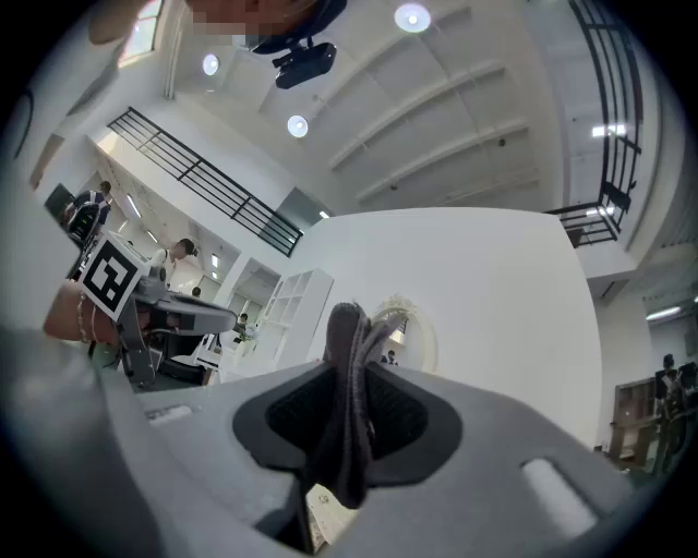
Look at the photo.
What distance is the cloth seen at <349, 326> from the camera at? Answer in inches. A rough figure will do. ~4in
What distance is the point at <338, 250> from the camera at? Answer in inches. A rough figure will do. ~84in
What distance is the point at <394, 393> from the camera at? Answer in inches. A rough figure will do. ~3in
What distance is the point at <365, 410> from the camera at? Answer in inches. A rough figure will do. ~3in
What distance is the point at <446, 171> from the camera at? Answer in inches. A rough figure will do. ~140in
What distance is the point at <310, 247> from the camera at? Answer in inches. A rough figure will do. ~118in
